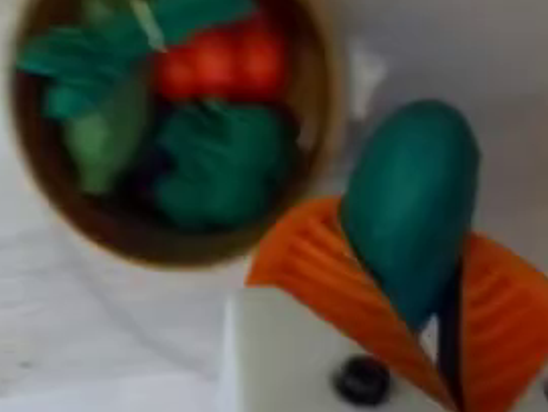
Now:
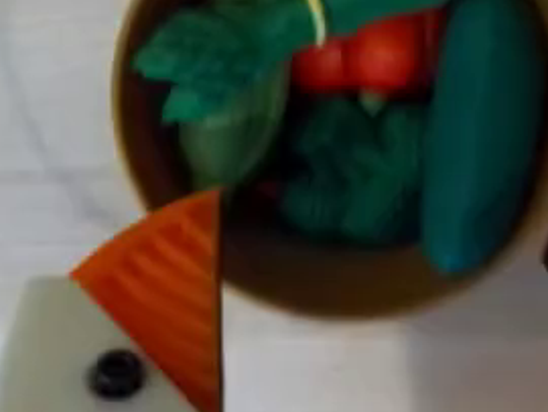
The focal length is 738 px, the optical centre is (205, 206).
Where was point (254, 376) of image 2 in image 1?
[205, 399]
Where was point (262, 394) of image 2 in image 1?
out of view
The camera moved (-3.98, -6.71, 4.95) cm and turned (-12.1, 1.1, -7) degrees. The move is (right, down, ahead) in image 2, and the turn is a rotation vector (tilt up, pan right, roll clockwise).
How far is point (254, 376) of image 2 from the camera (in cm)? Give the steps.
In image 1: (205, 399)
Lens distortion: small
With the camera's turn undone = (205, 399) rotated by (12.1, -1.1, 7) degrees = (178, 237)
Shift in y = 237 − 376 = -139 px
Pixels from centre = 237 − 206 = 31 px
Depth = (focal length × move down − pixels from centre × move ahead) ÷ shift = (738 × (-6.71) − 31 × 4.95) ÷ (-139) = (-4951.98 − 153.45) ÷ (-139) = -5105.43 ÷ (-139) = 36.7 cm
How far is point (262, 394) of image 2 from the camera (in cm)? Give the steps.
In image 1: out of view, so can't triangulate
Depth ≈ 37.0 cm
